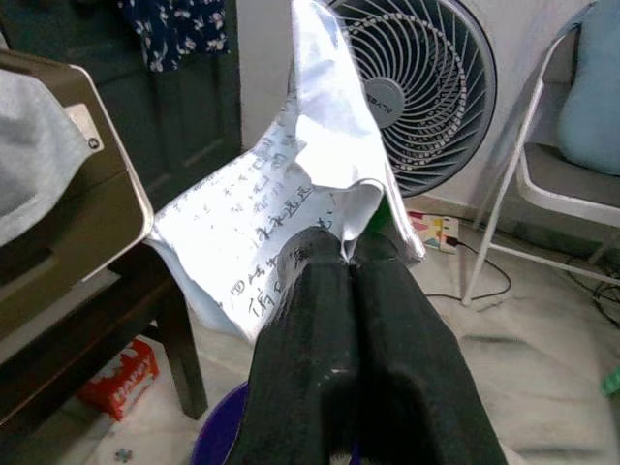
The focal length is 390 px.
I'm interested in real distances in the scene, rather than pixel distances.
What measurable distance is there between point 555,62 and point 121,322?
1.18m

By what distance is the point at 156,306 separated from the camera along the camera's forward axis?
22.35 inches

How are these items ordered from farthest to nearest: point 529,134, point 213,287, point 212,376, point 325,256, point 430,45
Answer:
point 529,134 → point 212,376 → point 430,45 → point 213,287 → point 325,256

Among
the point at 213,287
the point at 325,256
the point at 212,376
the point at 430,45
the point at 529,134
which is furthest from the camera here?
the point at 529,134

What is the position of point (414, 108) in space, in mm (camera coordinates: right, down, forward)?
(130, -149, 482)

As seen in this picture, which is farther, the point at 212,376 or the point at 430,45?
the point at 212,376

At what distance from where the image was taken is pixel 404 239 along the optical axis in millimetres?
100

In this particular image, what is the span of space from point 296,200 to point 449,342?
81 mm

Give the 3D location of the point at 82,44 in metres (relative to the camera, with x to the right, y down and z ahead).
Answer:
(-0.514, -0.423, 0.890)

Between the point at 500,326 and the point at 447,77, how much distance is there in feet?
2.74

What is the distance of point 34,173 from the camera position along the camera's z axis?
0.33m

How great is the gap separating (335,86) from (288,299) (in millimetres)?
65

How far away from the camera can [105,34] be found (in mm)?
936

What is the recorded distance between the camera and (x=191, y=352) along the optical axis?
2.425 ft

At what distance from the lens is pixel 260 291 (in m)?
0.12

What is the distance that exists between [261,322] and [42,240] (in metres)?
0.34

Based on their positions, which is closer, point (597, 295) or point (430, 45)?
point (430, 45)

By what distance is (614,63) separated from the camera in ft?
3.08

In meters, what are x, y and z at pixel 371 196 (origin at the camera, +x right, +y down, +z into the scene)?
(0.015, -0.008, 0.094)

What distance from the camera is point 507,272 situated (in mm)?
1247

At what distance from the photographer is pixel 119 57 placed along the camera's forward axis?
0.99 metres

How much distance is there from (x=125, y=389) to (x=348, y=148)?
88.1 centimetres

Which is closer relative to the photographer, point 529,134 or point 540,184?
point 540,184
